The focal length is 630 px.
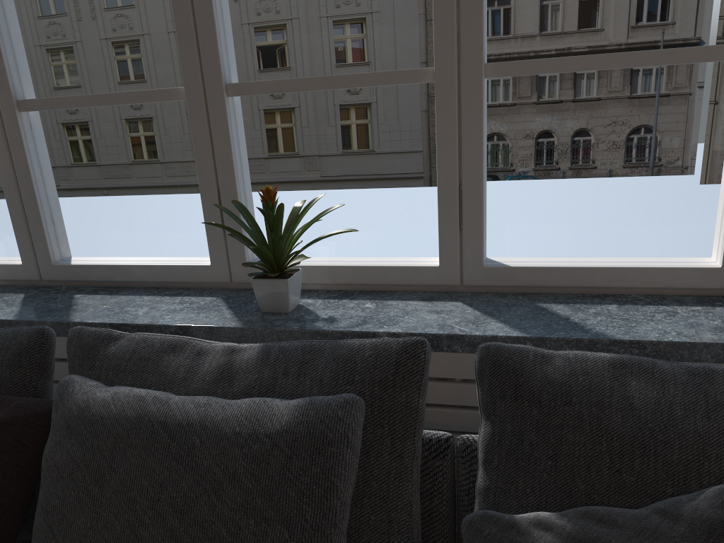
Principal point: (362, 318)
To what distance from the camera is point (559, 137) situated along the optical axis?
5141cm

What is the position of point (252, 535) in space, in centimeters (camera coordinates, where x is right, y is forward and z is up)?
(-19, 108, -37)

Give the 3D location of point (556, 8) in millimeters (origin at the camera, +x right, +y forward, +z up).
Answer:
(15166, 48859, 24200)

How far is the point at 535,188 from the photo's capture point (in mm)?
51075

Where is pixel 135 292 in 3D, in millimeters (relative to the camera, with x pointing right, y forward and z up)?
(-696, 1921, 80)

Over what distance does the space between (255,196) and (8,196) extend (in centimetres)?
5761

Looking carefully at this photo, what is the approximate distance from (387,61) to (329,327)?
186ft

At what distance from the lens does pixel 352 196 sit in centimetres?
5545

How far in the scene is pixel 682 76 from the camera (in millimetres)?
46157

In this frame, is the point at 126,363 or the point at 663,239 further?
the point at 663,239

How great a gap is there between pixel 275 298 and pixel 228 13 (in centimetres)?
3507

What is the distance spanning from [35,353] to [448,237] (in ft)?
3.42

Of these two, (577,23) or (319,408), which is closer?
(319,408)

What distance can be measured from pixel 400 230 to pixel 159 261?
3201 centimetres

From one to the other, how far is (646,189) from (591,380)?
5076 cm

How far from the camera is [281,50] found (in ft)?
181

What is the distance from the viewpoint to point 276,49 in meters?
55.2

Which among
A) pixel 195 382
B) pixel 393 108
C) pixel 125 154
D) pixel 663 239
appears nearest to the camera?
pixel 195 382

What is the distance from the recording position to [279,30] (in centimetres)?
5460

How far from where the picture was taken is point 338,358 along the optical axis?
123cm

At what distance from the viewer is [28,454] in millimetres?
1283

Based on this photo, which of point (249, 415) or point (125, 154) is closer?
point (249, 415)

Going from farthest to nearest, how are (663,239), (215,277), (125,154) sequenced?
(125,154) > (663,239) > (215,277)
